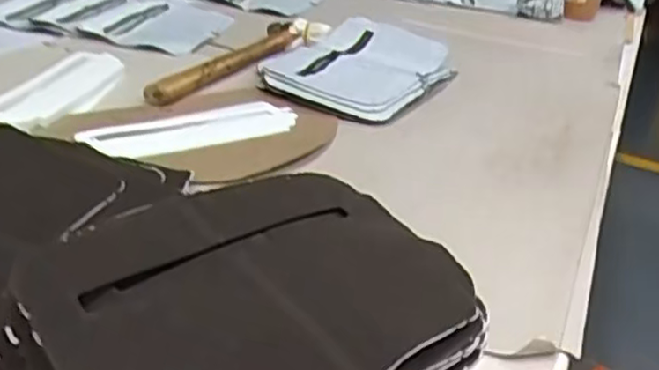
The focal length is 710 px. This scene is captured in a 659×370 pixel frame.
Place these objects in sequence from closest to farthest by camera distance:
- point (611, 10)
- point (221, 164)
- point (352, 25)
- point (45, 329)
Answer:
point (45, 329) < point (221, 164) < point (352, 25) < point (611, 10)

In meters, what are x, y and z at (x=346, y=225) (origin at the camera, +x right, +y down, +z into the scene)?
(0.009, 0.022, 0.384)

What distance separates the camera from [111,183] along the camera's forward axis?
44.0 cm

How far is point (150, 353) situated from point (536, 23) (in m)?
1.094

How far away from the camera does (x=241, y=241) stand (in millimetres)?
340

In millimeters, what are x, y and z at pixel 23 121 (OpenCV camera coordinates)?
(-242, -50, 558)

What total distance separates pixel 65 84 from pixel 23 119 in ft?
0.325

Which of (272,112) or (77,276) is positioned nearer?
(77,276)

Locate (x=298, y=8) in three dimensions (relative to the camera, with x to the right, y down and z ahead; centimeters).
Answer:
(-5.0, -28.4, 113.5)

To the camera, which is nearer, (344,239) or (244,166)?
(344,239)

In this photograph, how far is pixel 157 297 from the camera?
30.0cm

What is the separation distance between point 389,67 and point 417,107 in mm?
96

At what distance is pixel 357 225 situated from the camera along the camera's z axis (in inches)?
15.47

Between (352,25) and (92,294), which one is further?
(352,25)

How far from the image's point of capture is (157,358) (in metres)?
0.278

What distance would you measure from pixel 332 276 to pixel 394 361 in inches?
2.22

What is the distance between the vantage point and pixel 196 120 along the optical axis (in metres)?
0.615

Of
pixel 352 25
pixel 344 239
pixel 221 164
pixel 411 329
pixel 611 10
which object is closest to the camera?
pixel 411 329

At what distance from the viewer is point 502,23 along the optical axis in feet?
4.200

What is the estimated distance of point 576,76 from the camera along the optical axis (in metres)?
0.956

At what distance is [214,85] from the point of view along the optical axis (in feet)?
2.249

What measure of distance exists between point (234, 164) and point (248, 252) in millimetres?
211

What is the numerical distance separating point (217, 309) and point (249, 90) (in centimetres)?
42.1
